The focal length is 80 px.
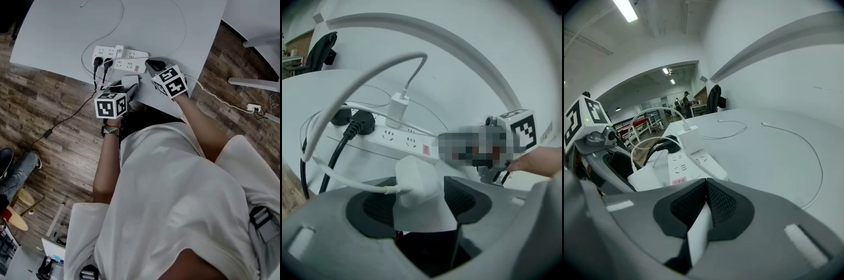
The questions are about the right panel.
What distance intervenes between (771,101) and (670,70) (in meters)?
4.83

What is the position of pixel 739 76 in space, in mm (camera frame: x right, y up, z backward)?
(594, 1083, -1098)

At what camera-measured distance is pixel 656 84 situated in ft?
14.04

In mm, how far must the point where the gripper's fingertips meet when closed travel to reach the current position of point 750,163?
116

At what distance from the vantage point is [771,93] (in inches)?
26.96

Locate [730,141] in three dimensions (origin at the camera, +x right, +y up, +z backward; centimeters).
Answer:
(8.7, -0.7, -26.5)

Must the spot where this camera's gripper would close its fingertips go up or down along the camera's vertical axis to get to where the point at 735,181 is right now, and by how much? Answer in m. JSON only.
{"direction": "down", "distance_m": 0.027}

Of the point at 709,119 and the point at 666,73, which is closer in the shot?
the point at 709,119

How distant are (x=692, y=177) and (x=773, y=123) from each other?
0.43 meters

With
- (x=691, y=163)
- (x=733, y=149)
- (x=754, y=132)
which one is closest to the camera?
(x=691, y=163)

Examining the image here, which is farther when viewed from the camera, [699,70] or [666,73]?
[666,73]

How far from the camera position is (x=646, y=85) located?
4104mm

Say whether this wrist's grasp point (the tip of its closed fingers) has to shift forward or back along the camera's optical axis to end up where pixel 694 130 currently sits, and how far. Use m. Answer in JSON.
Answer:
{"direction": "forward", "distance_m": 0.065}

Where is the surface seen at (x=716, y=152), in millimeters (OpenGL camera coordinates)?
(36, -35, -229)

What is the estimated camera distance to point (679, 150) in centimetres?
21.6

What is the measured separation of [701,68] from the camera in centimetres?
193.2

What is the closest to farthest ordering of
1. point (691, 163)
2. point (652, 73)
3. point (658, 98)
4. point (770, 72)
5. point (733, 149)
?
point (691, 163) < point (733, 149) < point (770, 72) < point (652, 73) < point (658, 98)

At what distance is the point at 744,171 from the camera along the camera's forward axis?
14.9 cm

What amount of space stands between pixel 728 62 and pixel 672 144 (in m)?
1.64

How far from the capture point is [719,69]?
4.462ft

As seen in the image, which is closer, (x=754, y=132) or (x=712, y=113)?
(x=754, y=132)

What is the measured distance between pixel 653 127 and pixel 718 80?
3.95 metres

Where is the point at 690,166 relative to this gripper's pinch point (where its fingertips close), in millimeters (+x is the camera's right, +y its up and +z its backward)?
(-26, 0, -44)

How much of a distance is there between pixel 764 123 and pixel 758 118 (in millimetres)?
139

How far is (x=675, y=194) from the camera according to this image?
6.9 centimetres

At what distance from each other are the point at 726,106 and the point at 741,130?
1841mm

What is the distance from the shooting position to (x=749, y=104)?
3.713 feet
